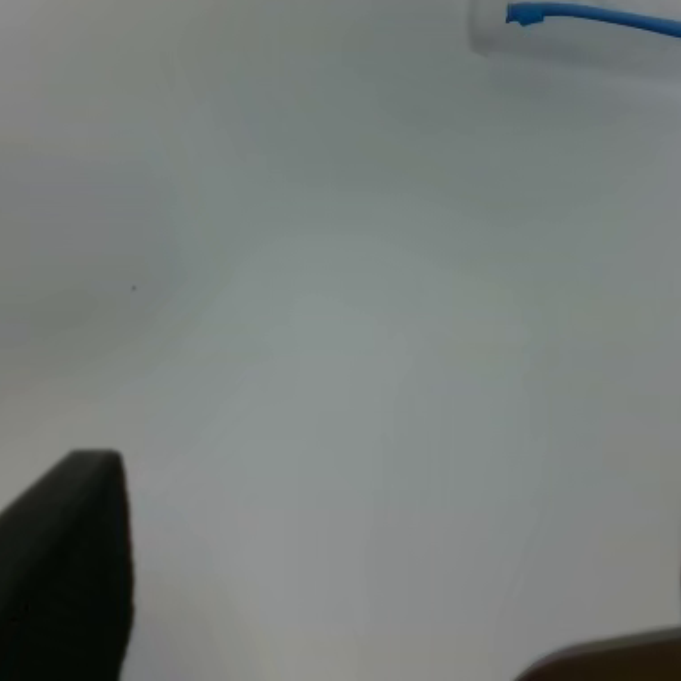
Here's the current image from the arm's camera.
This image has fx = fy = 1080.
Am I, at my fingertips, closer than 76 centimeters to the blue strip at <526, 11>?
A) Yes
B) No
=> A) Yes
